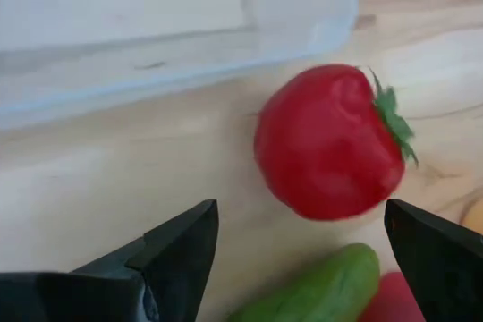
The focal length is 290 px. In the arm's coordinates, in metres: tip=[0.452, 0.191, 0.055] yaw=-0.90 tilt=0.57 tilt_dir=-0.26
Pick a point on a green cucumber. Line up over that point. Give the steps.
Green cucumber: pixel (322, 291)
Spot straight below the gripper: (249, 198)
Offset right in the picture: about 0.026 m
Offset up in the picture: about -0.044 m
Picture right, in the arm's axes = (cos(yaw), sin(yaw)) = (cos(-0.90), sin(-0.90)) = (0.622, -0.783)
Picture up, in the arm's axes = (-sin(yaw), cos(yaw)) = (0.783, 0.622)
Move = offset right * picture right + offset up * picture up = 0.026 * (0.622, -0.783) + (-0.044) * (0.783, 0.622) = (-0.018, -0.048) m
New position = tip + move = (0.452, 0.191) + (-0.018, -0.048) = (0.434, 0.143) m
Distance to move = sqrt((-0.018)^2 + (-0.048)^2) = 0.051 m
Lined up before moving (within 0.02 m)? 0.051 >= 0.02, so no
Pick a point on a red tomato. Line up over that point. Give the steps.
Red tomato: pixel (331, 139)
Spot straight below the gripper: (249, 198)
Offset right in the picture: about 0.010 m
Offset up in the picture: about 0.029 m
Picture right, in the arm's axes = (cos(yaw), sin(yaw)) = (cos(-0.90), sin(-0.90)) = (0.622, -0.783)
Picture up, in the arm's axes = (-sin(yaw), cos(yaw)) = (0.783, 0.622)
Move = offset right * picture right + offset up * picture up = 0.010 * (0.622, -0.783) + 0.029 * (0.783, 0.622) = (0.029, 0.010) m
New position = tip + move = (0.452, 0.191) + (0.029, 0.010) = (0.481, 0.201) m
Distance to move = sqrt(0.029^2 + 0.010^2) = 0.031 m
Lined up before moving (within 0.02 m)? 0.031 >= 0.02, so no
